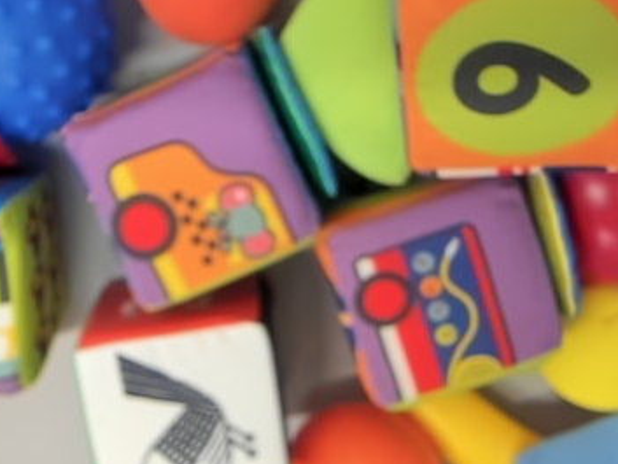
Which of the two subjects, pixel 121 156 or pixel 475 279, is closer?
pixel 121 156

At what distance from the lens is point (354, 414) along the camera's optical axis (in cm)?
39.5

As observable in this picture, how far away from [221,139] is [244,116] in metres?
0.012

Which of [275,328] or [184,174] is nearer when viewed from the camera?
[184,174]

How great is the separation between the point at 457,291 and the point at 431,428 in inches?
3.67

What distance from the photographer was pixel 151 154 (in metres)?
0.323

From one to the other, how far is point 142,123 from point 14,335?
97 mm

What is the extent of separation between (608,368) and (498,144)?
0.417 feet

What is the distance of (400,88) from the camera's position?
1.059 ft

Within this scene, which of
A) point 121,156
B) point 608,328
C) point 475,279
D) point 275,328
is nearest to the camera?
point 121,156

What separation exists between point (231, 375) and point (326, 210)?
80 mm

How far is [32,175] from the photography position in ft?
1.224

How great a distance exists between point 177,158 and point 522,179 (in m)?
0.134

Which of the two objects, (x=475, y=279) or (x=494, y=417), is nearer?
(x=475, y=279)

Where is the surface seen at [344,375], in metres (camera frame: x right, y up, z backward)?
(0.016, -0.069, -0.427)

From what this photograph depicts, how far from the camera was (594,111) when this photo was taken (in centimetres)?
29.2

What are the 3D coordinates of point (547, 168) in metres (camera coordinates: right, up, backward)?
(0.081, 0.021, -0.315)

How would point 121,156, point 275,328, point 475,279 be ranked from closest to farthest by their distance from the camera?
point 121,156
point 475,279
point 275,328

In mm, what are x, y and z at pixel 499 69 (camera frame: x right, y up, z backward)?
(59, 51, -287)

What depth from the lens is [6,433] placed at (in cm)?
42.5

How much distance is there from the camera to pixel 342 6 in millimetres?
316

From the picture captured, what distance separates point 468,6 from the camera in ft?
0.901

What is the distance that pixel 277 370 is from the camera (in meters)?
0.360
